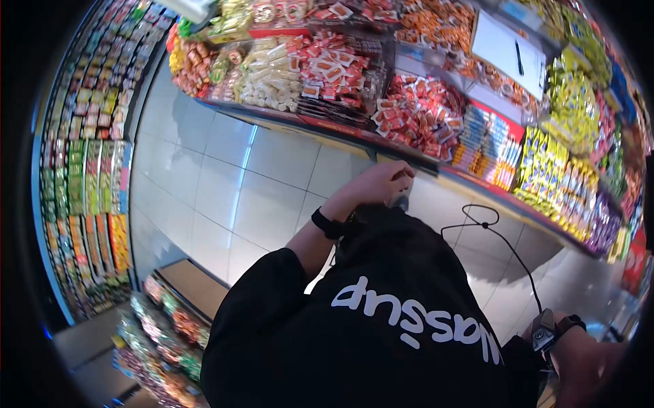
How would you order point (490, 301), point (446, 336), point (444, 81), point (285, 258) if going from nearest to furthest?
point (446, 336) → point (285, 258) → point (444, 81) → point (490, 301)

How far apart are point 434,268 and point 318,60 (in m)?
0.660

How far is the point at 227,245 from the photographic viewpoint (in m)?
1.726

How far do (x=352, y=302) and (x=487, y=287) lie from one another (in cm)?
185.4

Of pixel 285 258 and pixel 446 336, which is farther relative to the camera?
pixel 285 258

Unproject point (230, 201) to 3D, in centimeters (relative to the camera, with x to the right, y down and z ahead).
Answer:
(-97.9, -1.3, 169.1)

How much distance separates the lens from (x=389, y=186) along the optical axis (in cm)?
36.5

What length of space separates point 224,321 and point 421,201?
1.397m

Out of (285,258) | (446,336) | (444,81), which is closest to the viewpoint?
(446,336)

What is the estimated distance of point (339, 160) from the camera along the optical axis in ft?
5.000

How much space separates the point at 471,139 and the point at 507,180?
225 millimetres

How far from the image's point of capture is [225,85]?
0.793m

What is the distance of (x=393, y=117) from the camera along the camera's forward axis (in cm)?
64.8

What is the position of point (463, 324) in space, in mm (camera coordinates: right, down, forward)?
(160, 158, 204)

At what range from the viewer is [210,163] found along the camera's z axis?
1.703 meters

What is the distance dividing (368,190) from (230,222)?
1.727 metres

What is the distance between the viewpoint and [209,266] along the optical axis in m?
1.793

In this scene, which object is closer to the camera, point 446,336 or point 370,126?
point 446,336

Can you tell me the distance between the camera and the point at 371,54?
1.839 ft

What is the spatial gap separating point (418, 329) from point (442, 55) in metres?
0.669

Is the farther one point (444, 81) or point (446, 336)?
point (444, 81)

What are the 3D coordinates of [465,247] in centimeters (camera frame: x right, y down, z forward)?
(98.3, 35.5, 141.0)

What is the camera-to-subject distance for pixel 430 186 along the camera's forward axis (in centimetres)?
138.5
